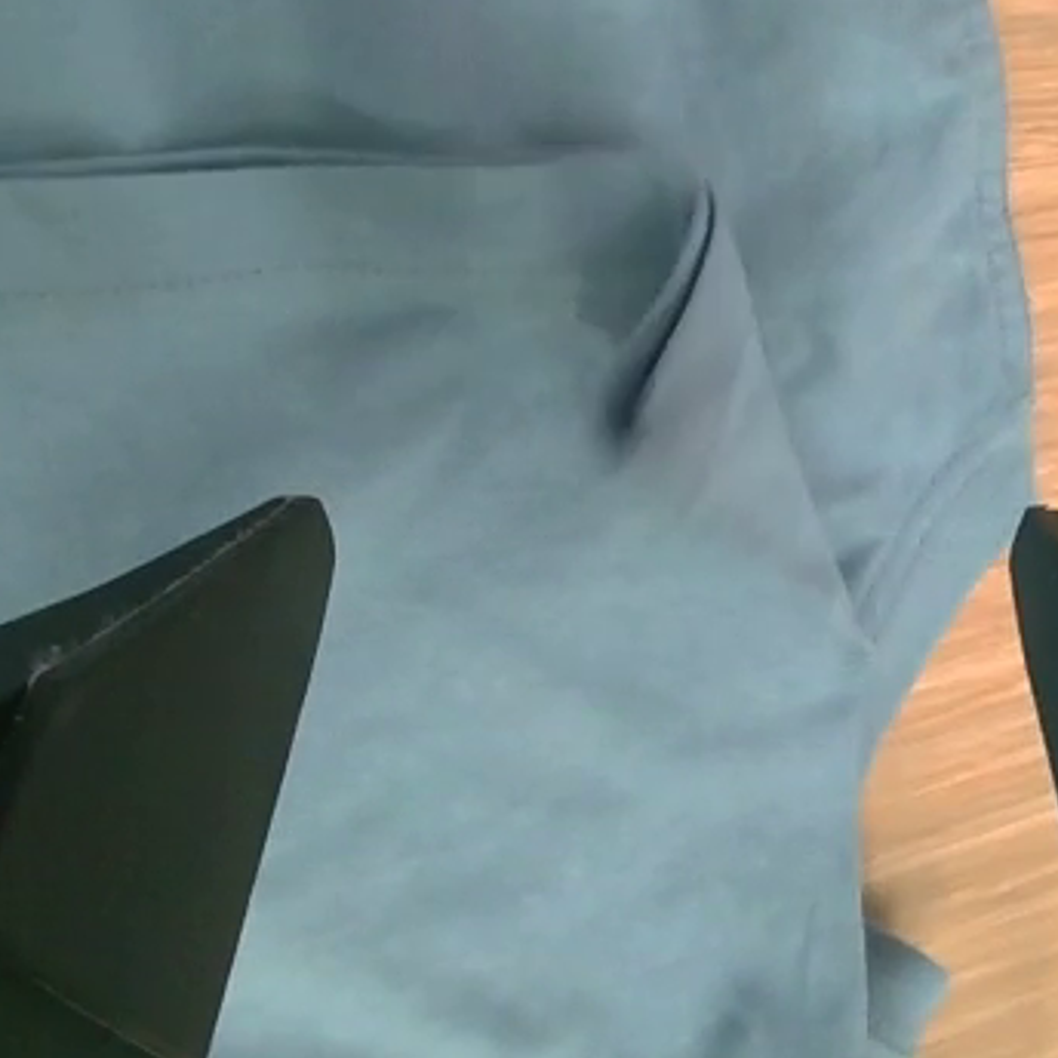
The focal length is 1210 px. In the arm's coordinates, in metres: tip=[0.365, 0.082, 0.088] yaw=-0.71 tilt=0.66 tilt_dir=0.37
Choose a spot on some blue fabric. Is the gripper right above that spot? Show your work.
Blue fabric: at (410, 87)
Where the gripper would land: (529, 371)
Gap right in the image ≈ -0.019 m
Gap up in the image ≈ 0.050 m
Image right, in the arm's axes = (cos(yaw), sin(yaw)) = (cos(-0.71), sin(-0.71)) = (0.758, -0.652)
Image up, in the arm's axes = (-sin(yaw), cos(yaw)) = (0.652, 0.758)
Move = gap right × image right + gap up × image up = -0.019 × (0.758, -0.652) + 0.050 × (0.652, 0.758) = (0.018, 0.050) m
New position = tip + move = (0.365, 0.082) + (0.018, 0.050) = (0.383, 0.132) m
Distance to move = √(0.018² + 0.050²) = 0.053 m
Lined up (within 0.02 m)? 0.053 ≥ 0.02, so no
